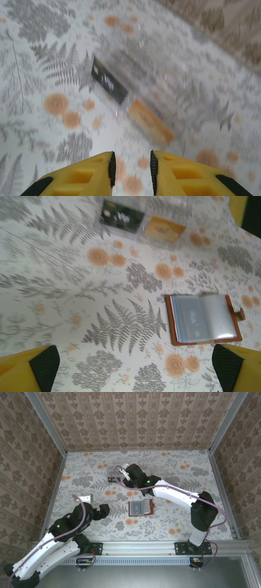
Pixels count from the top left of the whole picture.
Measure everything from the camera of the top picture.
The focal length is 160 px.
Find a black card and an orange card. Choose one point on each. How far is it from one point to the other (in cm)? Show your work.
Black card: at (108, 81), depth: about 27.9 cm
Orange card: at (151, 122), depth: about 26.0 cm
Gap in the image plane: about 10.0 cm
Depth gap = 27.9 - 26.0 = 1.9 cm
Total distance = sqrt(gap in the image plane^2 + depth gap^2) = sqrt(10.0^2 + 1.9^2) = 10.2 cm
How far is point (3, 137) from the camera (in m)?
0.245
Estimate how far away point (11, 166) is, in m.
0.232
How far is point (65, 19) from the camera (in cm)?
36.0
